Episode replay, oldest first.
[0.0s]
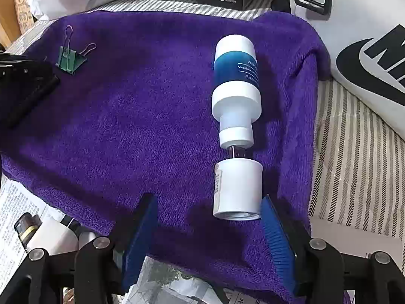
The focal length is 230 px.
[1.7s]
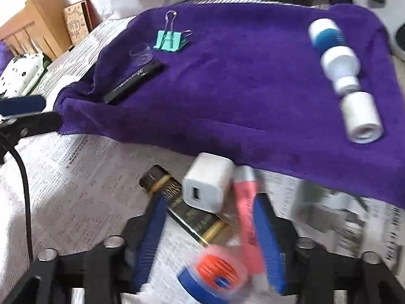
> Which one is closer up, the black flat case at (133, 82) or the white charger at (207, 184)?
The white charger
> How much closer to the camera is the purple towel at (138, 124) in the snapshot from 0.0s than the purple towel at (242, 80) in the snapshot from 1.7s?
4.3 cm
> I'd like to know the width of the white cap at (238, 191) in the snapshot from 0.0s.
2.7 cm
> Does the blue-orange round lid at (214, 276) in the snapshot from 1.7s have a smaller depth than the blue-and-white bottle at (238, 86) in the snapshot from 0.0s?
Yes
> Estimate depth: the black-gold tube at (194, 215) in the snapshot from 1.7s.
15.1 cm
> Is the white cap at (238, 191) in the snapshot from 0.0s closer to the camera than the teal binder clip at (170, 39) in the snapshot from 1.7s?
Yes
